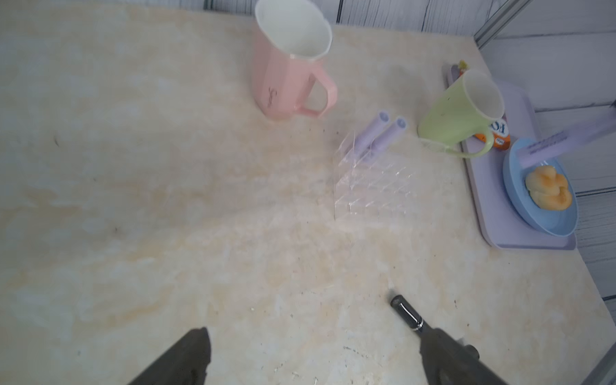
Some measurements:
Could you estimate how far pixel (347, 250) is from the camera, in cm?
30.5
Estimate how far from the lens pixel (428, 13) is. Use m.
0.536
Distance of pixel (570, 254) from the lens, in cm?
47.0
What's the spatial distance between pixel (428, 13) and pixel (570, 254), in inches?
22.5
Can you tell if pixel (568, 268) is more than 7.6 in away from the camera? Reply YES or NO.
YES
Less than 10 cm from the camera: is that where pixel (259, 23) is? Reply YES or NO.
NO
